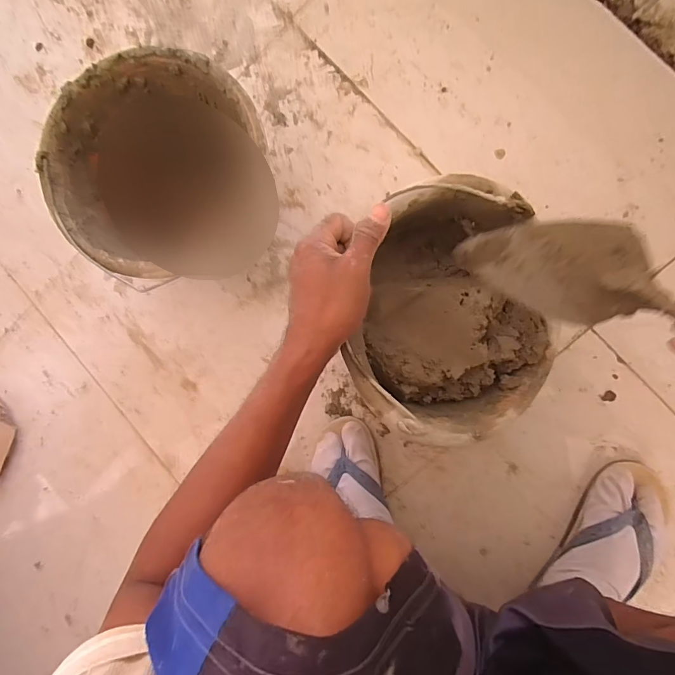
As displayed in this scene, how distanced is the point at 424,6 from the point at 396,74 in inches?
3.69

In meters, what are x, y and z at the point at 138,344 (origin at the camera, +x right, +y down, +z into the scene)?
(-0.319, 0.012, 0.643)

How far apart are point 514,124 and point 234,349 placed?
504 millimetres

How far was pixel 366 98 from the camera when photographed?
1.856ft

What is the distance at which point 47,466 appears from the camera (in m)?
0.682

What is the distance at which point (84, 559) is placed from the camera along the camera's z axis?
62.5cm

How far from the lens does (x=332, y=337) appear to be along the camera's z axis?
0.304 m

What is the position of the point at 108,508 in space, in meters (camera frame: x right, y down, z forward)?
(-0.368, 0.274, 0.643)

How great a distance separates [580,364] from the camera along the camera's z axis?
531 mm

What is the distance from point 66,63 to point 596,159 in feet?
2.629

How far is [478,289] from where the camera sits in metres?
0.397

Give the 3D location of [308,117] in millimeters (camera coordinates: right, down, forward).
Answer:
(-42, -320, 581)

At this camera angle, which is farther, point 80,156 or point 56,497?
point 56,497

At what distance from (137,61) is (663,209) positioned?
2.164 feet

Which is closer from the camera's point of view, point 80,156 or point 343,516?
point 343,516

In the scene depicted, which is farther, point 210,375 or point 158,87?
point 210,375

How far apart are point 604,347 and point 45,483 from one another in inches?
35.20

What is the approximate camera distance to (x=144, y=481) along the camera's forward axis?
2.085ft

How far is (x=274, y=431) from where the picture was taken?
0.321 m

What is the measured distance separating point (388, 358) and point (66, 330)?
1.862ft

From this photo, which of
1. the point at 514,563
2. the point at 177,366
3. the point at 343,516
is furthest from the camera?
the point at 177,366

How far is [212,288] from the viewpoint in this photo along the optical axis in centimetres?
61.1

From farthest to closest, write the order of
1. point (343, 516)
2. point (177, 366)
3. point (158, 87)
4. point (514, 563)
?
1. point (177, 366)
2. point (514, 563)
3. point (158, 87)
4. point (343, 516)
